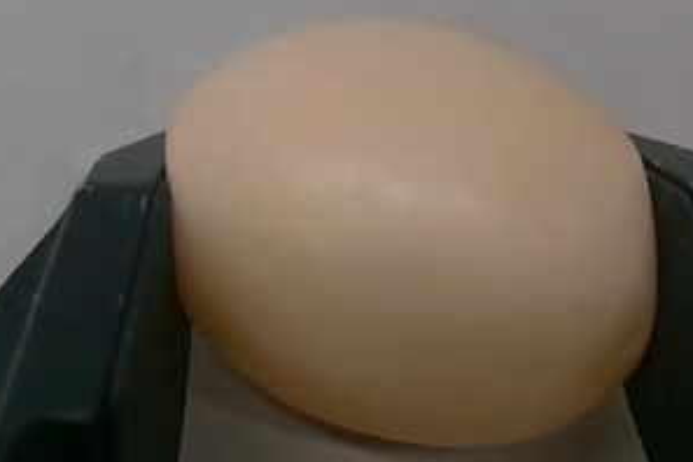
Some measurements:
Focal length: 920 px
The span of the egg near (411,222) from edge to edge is 4.2 centimeters.
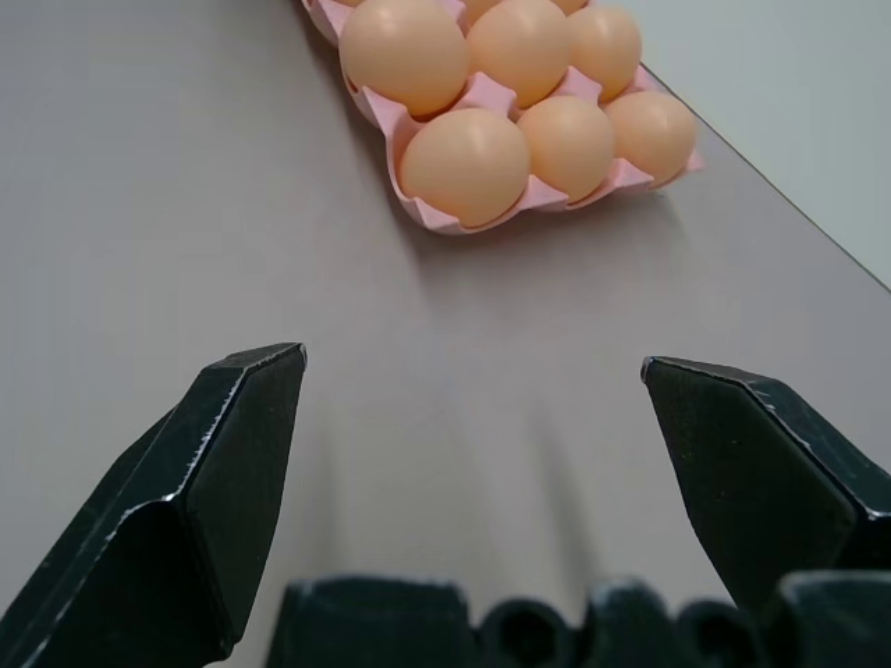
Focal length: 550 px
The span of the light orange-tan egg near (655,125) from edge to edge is 3.8 centimeters.
